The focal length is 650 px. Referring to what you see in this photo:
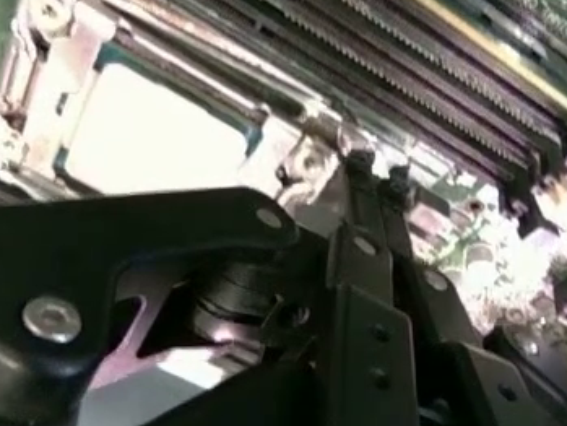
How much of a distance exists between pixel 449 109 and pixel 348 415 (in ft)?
0.307

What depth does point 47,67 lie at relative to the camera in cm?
15.7

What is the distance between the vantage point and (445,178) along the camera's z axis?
0.543 ft

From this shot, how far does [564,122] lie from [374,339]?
82 mm

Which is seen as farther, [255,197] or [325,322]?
[255,197]

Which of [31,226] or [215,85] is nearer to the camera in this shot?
[31,226]

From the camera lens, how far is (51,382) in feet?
0.229

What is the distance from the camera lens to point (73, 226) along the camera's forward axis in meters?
0.091

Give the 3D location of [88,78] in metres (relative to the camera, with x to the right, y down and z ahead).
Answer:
(-0.046, -0.032, 0.156)

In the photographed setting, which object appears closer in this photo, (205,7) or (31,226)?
(31,226)

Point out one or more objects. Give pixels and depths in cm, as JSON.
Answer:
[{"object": "cpu", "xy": [151, 124], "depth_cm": 16.1}]

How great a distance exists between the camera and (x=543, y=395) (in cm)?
10.5

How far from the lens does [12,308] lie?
0.074m

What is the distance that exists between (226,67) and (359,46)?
0.104ft

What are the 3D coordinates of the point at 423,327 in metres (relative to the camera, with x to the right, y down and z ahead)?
(0.024, 0.019, 0.107)

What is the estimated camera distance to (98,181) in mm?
178

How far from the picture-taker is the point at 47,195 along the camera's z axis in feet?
0.633
